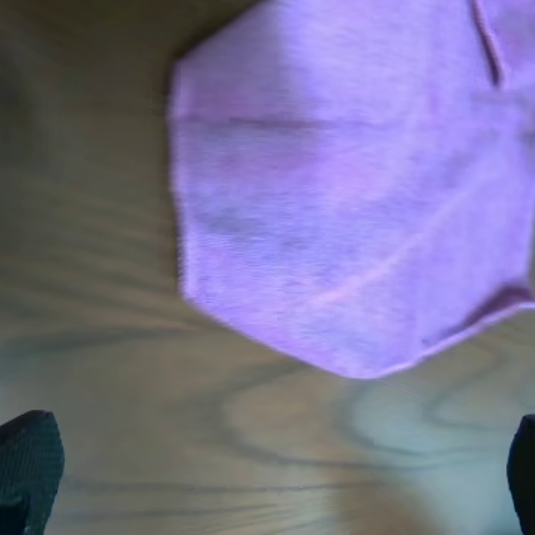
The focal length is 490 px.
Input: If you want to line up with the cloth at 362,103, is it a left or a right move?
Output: right
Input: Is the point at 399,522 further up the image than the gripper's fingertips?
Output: no
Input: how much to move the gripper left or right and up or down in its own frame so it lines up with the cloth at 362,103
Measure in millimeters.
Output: 42 mm right; 36 mm up
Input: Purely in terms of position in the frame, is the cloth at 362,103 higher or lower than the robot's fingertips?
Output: higher
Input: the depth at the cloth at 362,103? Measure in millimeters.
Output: 253 mm
